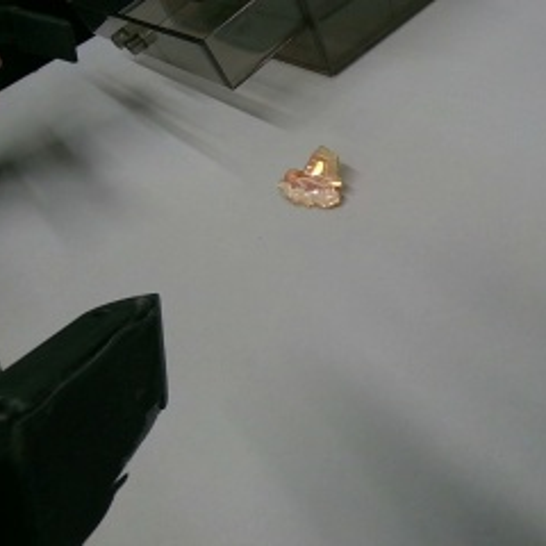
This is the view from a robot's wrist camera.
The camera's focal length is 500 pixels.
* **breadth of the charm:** 27 mm
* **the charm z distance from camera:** 244 mm
